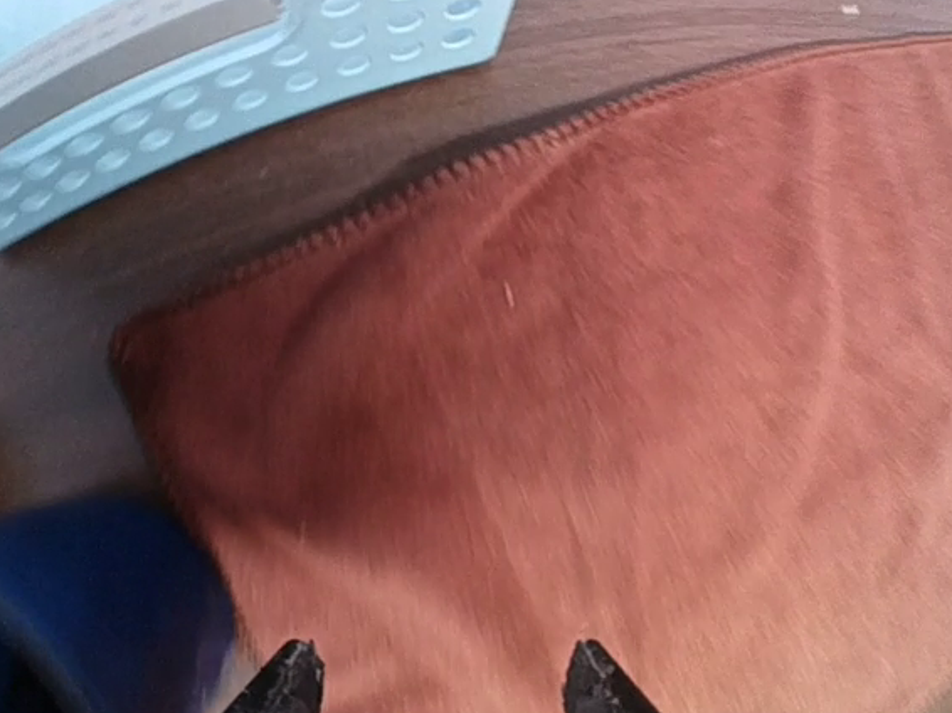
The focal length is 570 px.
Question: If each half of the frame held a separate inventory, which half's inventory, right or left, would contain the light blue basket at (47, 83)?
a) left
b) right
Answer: a

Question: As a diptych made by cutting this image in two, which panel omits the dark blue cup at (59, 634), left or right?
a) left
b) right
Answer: b

